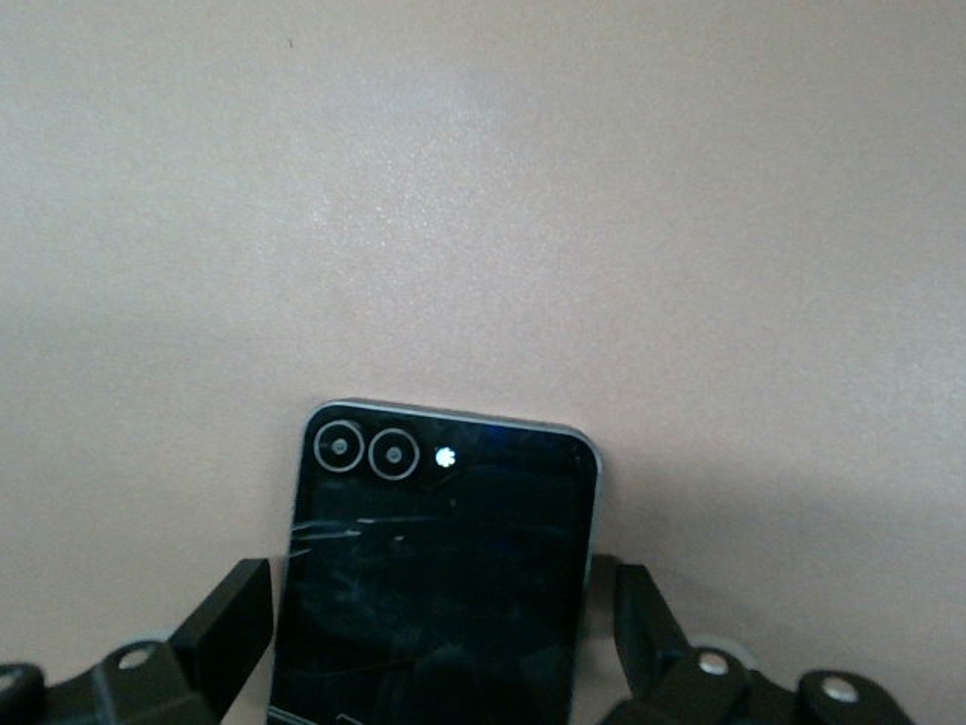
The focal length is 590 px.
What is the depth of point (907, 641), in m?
0.142
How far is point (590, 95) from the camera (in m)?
0.152
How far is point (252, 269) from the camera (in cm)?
15.6
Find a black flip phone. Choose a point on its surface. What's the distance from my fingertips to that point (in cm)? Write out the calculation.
Where the fingertips would meet: at (448, 577), depth ≈ 16.4 cm
Black flip phone: at (433, 588), depth ≈ 14.0 cm
Forward = object depth − fingertip depth = 14.0 − 16.4 = -2.4 cm
Right of the fingertips ≈ -0.2 cm
Down from the fingertips ≈ -0.6 cm
Distance = √(forward² + right² + down²) = √((-2.4)² + (-0.2)² + (-0.6)²) = 2.5 cm
